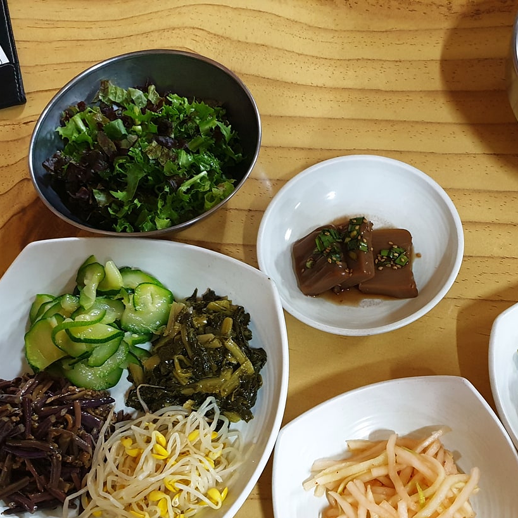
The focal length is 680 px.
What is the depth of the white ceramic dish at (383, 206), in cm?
46.9
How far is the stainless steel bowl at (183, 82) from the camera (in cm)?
49.1
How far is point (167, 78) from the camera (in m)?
0.463
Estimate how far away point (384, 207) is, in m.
0.452
